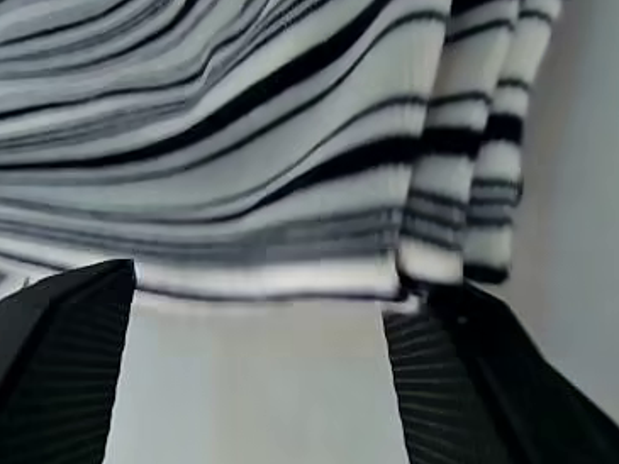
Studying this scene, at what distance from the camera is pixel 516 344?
0.068 m

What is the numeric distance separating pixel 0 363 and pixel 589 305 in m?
0.092

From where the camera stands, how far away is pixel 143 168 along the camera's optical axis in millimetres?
140

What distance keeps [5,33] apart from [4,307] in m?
0.189

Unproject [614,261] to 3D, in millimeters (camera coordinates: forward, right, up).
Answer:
(93, 52, -5)

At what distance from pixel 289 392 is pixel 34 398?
0.072m

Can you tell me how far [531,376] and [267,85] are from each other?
0.077m

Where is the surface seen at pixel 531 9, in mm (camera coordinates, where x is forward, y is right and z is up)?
(92, 37, 38)

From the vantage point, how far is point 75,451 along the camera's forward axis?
6.9 centimetres

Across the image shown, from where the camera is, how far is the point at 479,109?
0.084 metres

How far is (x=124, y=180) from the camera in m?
0.144

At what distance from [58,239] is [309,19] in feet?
0.343

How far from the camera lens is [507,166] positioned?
8.7 cm

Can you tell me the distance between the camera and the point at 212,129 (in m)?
0.125

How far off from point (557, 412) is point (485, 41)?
5.8 cm

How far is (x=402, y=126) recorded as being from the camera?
3.15 inches

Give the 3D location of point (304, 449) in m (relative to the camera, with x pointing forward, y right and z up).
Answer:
(0.118, -0.001, -0.051)

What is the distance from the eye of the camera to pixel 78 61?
175 millimetres
